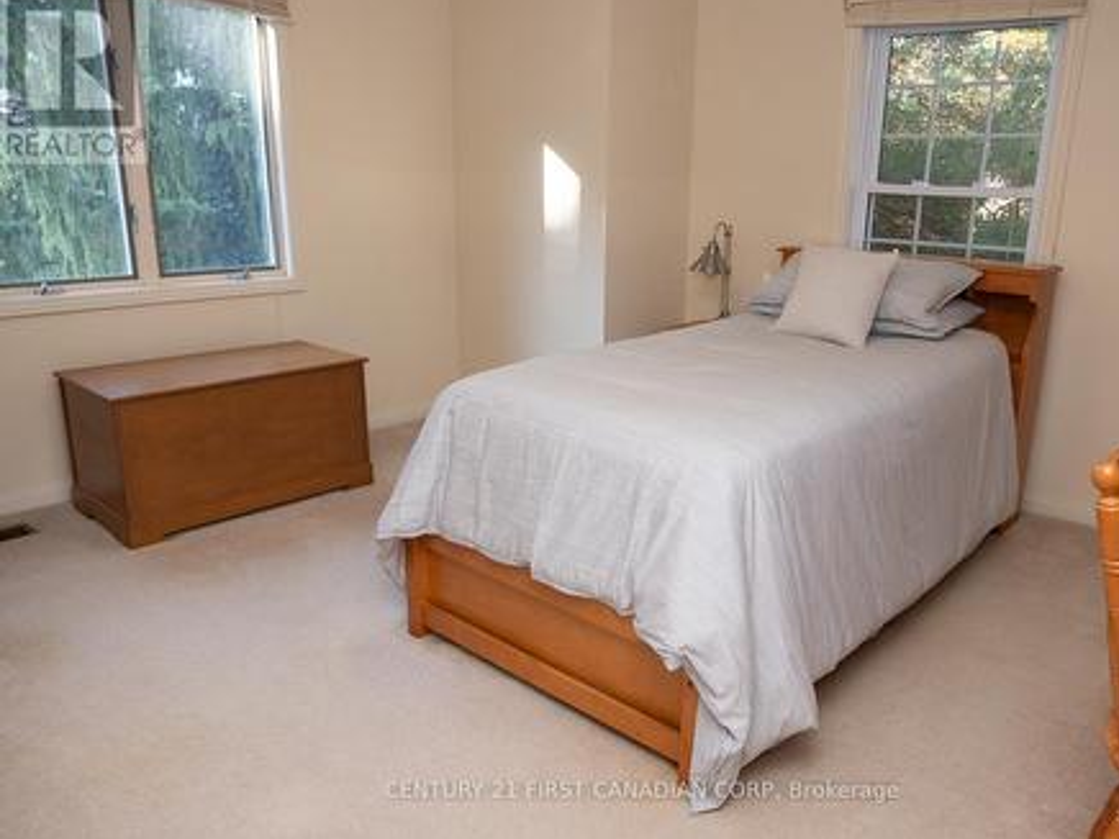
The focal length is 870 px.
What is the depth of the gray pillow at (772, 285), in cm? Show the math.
Endpoints: (799, 252), (764, 315)
Physical size ≈ 29.2 cm
Apparent size = √((799 − 764)² + (315 − 252)²) = 72 px
Depth = focal length × physical size / apparent size = 870 × 29.2 / 72 = 352.8 cm
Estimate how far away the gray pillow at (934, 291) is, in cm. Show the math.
Endpoints: (889, 276), (980, 276)
Physical size ≈ 33.1 cm
Apparent size = 980 − 889 = 91 px
Depth = focal length × physical size / apparent size = 870 × 33.1 / 91 = 316.5 cm
